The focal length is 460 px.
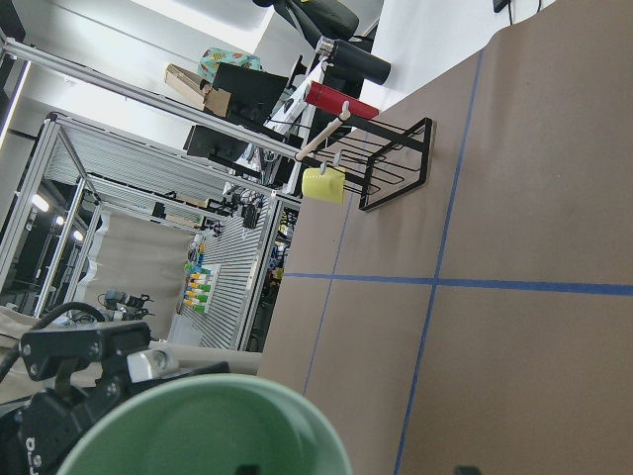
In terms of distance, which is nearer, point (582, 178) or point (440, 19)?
point (582, 178)

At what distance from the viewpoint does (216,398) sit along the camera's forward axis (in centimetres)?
19.3

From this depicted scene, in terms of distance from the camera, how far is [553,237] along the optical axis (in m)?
0.52

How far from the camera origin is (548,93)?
1.926 feet

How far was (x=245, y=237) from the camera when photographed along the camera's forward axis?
232.8 cm

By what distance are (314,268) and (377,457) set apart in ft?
1.87

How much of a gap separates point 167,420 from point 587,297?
1.404 ft

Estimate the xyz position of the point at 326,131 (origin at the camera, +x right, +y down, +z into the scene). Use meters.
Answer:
(0.018, -0.191, 0.832)

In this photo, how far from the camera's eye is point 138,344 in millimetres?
240

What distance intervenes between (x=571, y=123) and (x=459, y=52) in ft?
1.88

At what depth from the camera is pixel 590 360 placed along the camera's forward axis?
0.43m

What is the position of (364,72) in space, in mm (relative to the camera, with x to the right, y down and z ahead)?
(145, -496, 1386)

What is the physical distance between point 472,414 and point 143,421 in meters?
0.48

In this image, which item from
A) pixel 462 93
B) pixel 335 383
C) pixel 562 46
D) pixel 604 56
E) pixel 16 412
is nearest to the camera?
pixel 16 412

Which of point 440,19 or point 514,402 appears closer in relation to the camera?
point 514,402

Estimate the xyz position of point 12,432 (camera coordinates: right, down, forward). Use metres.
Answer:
(-0.165, 0.107, 0.246)

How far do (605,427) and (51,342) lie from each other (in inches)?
17.50

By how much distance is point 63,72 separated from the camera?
4.139 feet

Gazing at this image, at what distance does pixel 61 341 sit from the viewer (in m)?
0.24

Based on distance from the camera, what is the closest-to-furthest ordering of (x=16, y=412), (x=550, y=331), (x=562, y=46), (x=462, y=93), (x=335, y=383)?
(x=16, y=412)
(x=550, y=331)
(x=562, y=46)
(x=462, y=93)
(x=335, y=383)

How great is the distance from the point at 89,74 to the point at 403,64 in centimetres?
88.1

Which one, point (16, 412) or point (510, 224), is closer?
point (16, 412)

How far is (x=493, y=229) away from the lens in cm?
61.2
